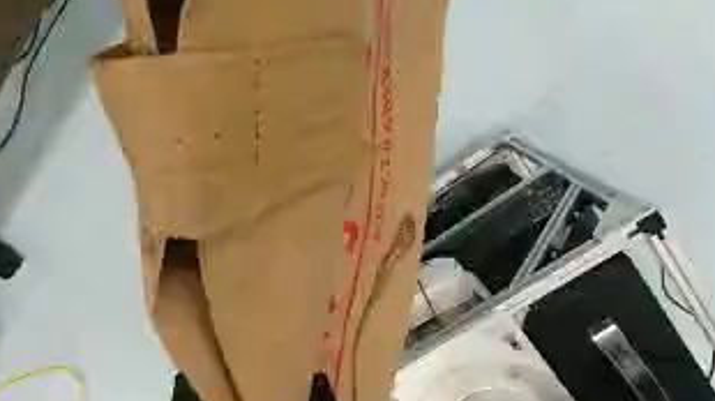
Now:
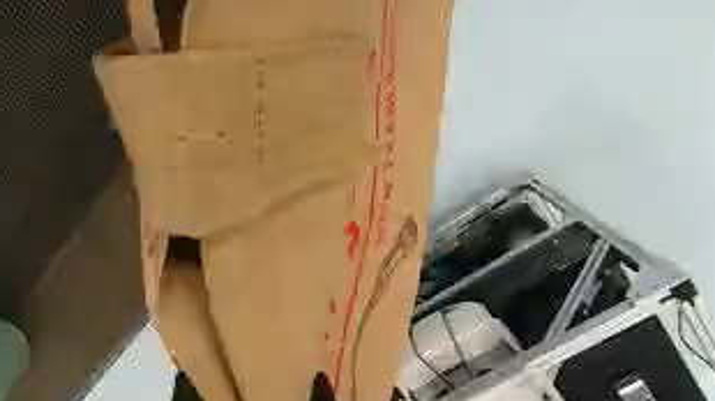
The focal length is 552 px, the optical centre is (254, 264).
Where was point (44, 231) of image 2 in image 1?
out of view
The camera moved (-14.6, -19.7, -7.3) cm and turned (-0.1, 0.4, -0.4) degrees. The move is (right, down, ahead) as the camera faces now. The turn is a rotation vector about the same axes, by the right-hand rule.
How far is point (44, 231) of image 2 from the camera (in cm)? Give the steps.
Same point in image 1: out of view, so can't triangulate
Depth ≈ 55.4 cm
